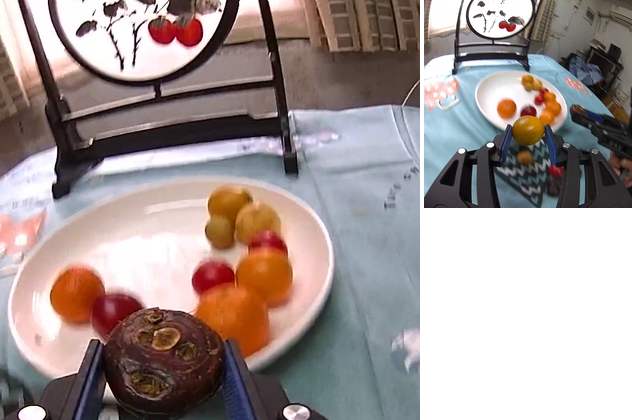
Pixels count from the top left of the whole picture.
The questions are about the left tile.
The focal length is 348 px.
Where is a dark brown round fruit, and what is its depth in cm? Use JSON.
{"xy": [164, 364], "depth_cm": 10.9}
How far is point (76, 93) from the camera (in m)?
1.112
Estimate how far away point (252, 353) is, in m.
0.185
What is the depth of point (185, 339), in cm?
11.5
